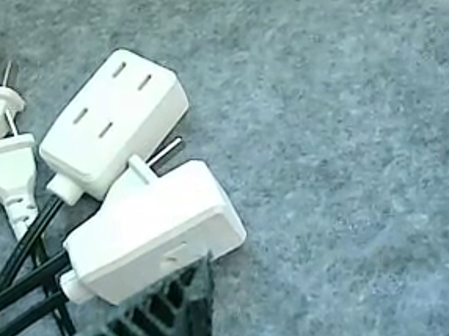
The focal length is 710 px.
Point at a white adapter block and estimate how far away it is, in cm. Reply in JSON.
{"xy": [173, 222], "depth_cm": 21.4}
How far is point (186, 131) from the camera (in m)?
0.28
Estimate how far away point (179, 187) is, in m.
0.22
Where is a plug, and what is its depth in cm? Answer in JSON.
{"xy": [131, 101], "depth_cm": 24.9}
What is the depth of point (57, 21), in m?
0.32
